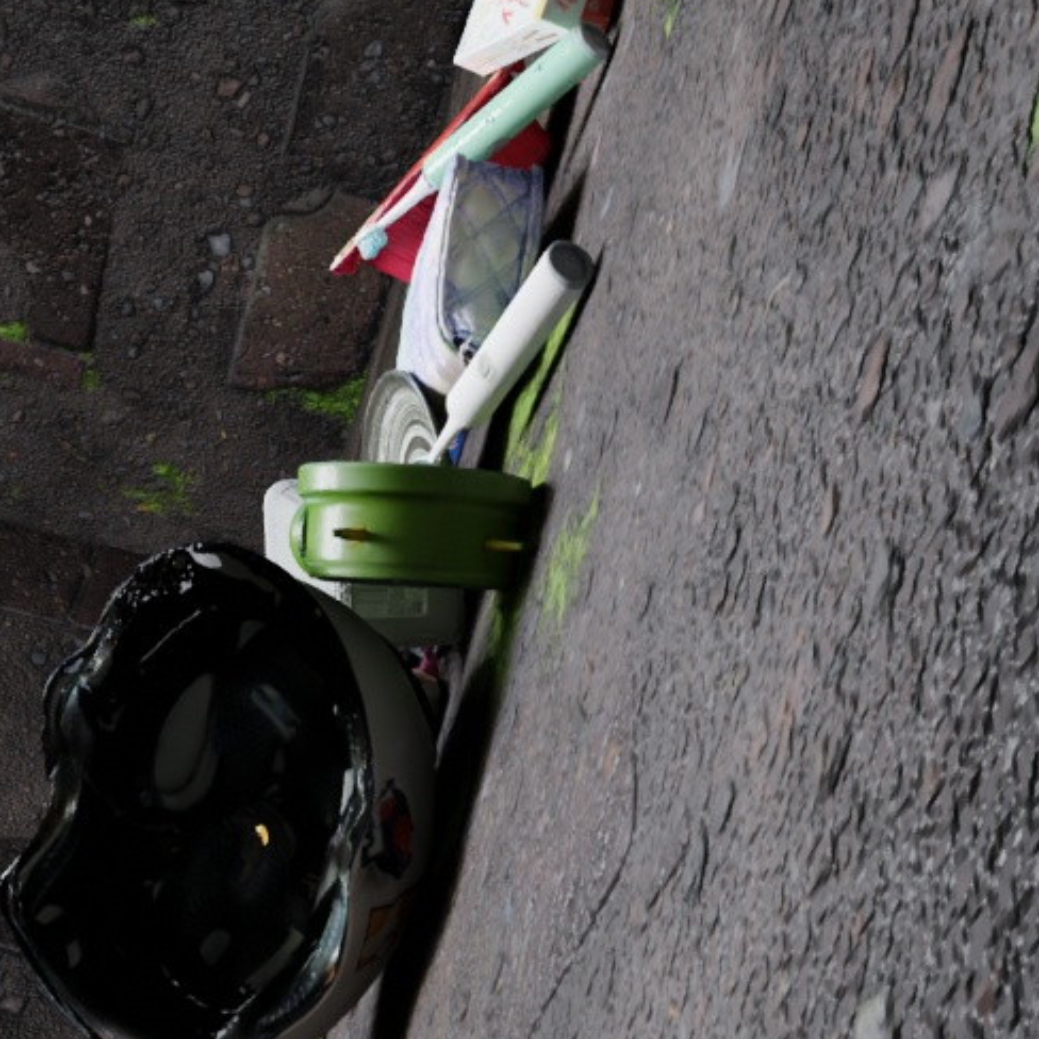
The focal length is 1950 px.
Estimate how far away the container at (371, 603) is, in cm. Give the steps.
Opposite edges: (262, 506), (463, 641)
Real span ≈ 14.0 cm
Span in pixels = sqrt((463 - 262)^2 + (641 - 506)^2) = 242 px
Depth = focal length * real span / span in pixels = 1950 * 14.0 / 242 = 112.8 cm
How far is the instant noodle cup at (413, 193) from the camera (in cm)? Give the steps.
Opposite edges: (526, 61), (341, 275)
Real span ≈ 19.4 cm
Span in pixels = sqrt((526 - 341)^2 + (275 - 61)^2) = 283 px
Depth = focal length * real span / span in pixels = 1950 * 19.4 / 283 = 133.7 cm
